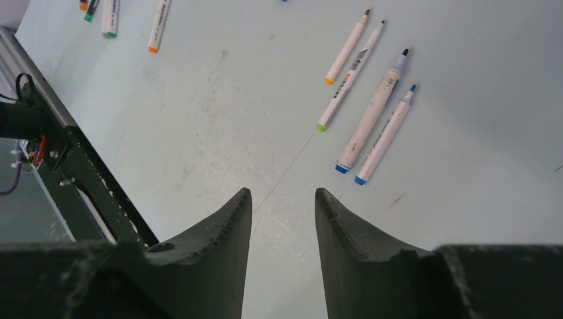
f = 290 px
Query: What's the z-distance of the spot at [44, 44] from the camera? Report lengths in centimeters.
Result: 56.5
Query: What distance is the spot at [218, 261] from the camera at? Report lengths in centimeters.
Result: 7.6
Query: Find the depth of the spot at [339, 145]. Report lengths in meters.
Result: 0.313
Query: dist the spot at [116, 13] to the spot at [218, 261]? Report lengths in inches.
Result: 21.6
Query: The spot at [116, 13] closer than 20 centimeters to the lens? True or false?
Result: False.
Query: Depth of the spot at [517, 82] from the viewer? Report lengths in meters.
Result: 0.250
